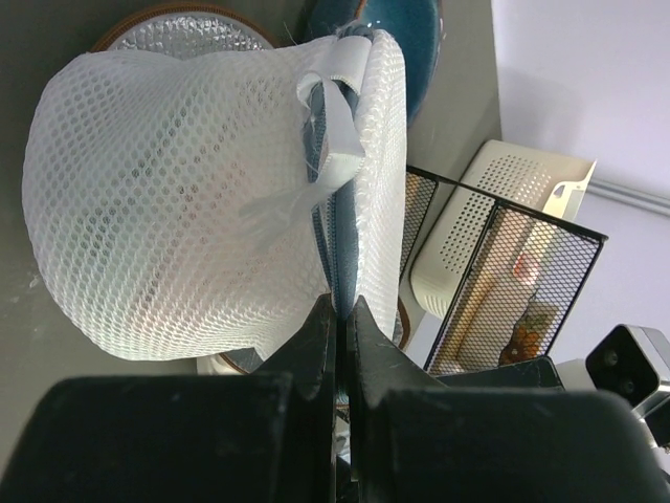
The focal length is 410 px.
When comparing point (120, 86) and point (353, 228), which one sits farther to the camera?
point (120, 86)

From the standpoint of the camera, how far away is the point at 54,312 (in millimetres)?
241

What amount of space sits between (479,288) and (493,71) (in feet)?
1.493

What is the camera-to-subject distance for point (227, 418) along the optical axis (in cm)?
3.2

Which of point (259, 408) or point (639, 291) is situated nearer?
point (259, 408)

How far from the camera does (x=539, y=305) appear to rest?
1.355 feet

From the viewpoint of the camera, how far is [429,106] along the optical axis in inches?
21.34

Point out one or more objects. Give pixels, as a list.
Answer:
- white see-through mesh laundry bag (179, 179)

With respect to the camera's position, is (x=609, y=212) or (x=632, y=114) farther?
(x=609, y=212)

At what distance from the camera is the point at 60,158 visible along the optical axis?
152 mm

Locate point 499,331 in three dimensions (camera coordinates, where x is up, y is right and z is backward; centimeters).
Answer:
(-8.6, 17.2, -43.9)

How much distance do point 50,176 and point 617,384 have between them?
0.293 metres

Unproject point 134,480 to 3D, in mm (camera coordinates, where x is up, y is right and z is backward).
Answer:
(-16, -15, -29)

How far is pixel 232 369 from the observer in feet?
0.970

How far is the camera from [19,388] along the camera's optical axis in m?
0.242

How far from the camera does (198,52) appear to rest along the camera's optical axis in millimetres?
242

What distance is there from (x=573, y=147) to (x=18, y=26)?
94.1 cm

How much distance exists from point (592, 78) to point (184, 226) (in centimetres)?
74.2
